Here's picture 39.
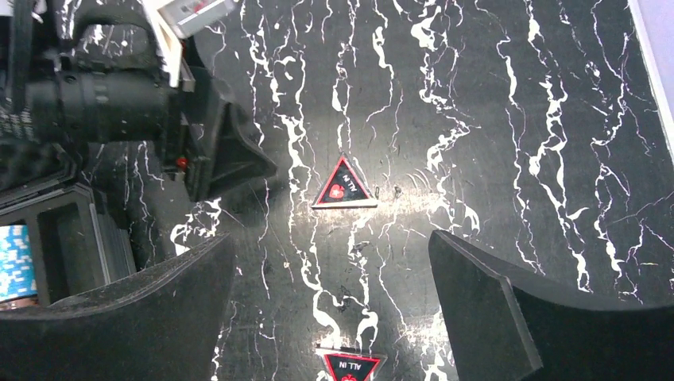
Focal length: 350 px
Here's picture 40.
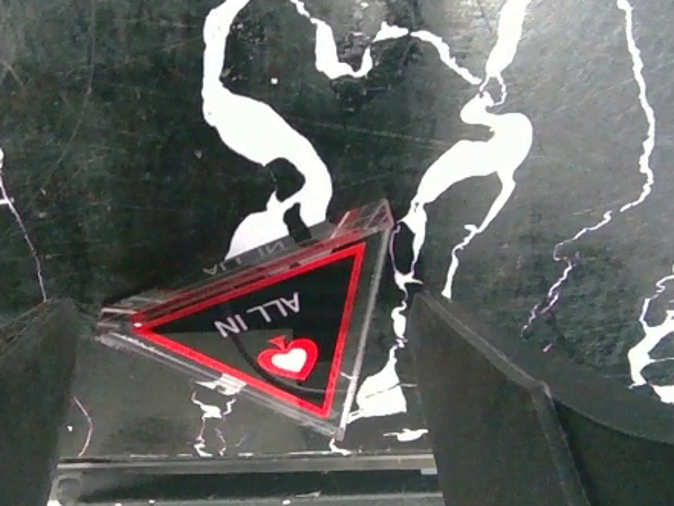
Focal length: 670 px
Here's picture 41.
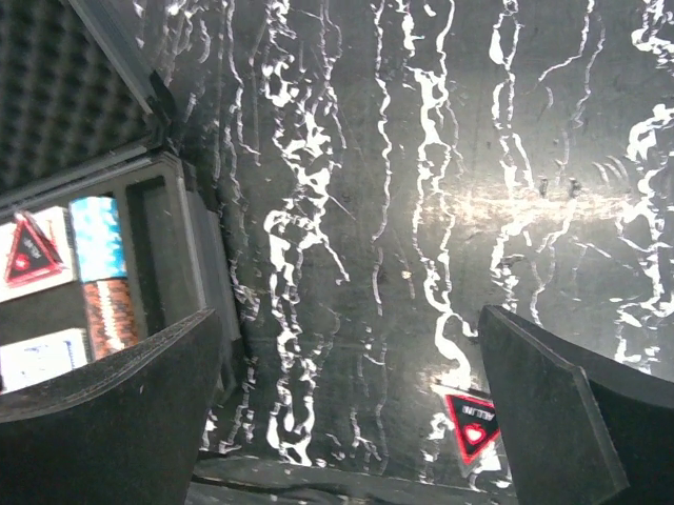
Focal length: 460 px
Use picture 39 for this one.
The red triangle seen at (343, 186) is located 21.8 centimetres from the end effector's fingertips.
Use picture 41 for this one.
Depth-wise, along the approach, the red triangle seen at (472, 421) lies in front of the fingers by 4.2 centimetres.
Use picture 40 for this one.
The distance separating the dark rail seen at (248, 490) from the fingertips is 9.2 centimetres.
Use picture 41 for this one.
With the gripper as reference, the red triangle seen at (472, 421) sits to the right.
